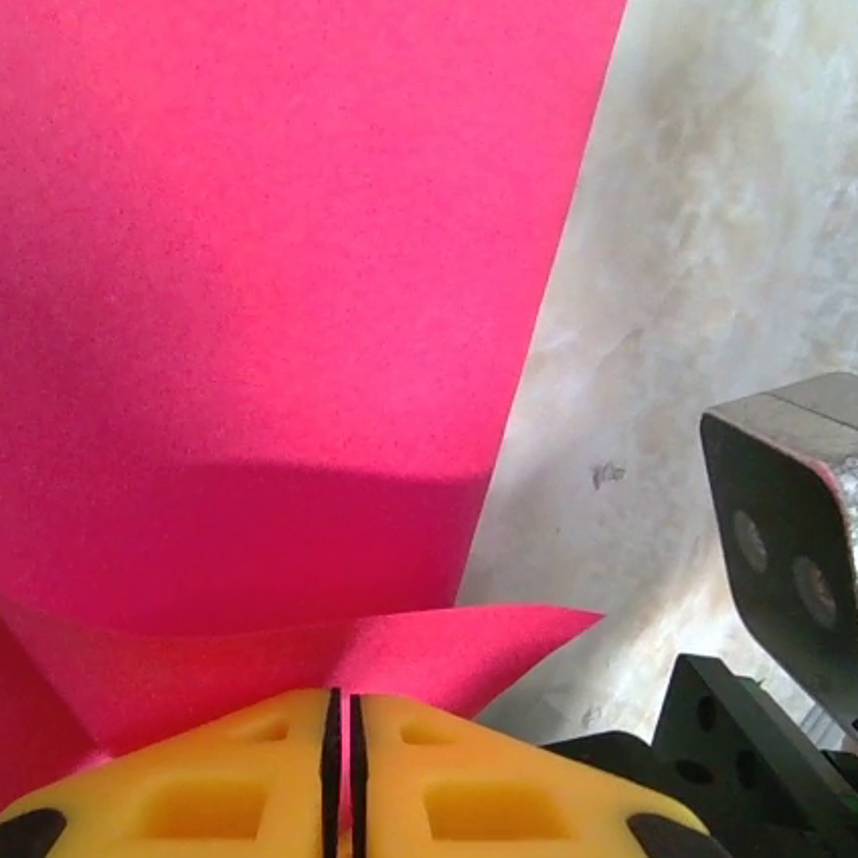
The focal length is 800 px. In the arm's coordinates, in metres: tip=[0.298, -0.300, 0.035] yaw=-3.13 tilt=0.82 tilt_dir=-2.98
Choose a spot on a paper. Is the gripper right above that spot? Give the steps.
Paper: pixel (215, 251)
Going straight down, the gripper lands at: (285, 690)
Error right in the image ≈ -0.001 m
Error up in the image ≈ 0.054 m
Image right, in the arm's axes = (cos(yaw), sin(yaw)) = (cos(-3.13), sin(-3.13)) = (-1.000, -0.012)
Image up, in the arm's axes = (-sin(yaw), cos(yaw)) = (0.012, -1.000)
Move = error right × image right + error up × image up = -0.001 × (-1.000, -0.012) + 0.054 × (0.012, -1.000) = (0.002, -0.054) m
Target = tip + move = (0.298, -0.300) + (0.002, -0.054) = (0.300, -0.354) m
Distance to move = √(0.002² + (-0.054)²) = 0.054 m
Lined up (within 0.02 m)? 0.054 ≥ 0.02, so no
